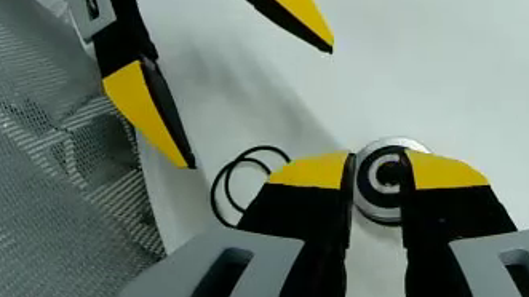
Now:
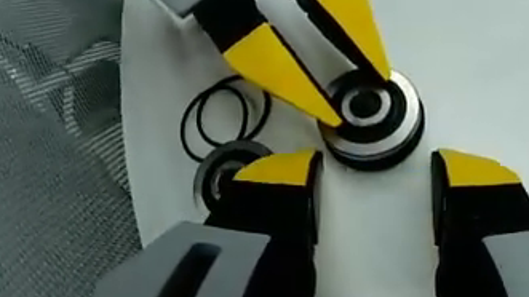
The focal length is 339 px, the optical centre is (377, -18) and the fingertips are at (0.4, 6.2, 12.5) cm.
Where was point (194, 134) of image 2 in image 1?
[223, 203]
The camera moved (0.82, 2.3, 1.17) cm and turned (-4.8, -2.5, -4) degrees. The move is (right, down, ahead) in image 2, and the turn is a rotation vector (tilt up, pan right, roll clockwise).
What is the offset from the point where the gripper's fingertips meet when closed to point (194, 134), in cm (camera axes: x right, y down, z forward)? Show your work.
In image 1: (223, 203)
Lens distortion: too large to triangulate
Depth ≈ 14.3 cm
Right of the camera ≈ -9.4 cm
Down from the camera ≈ 7.8 cm
Offset = (right, down, depth) − fingertips = (-9.4, 7.8, 14.3) − (0.4, 6.2, 12.5) = (-9.8, 1.6, 1.8) cm
Would the fingertips close on that exact spot? no
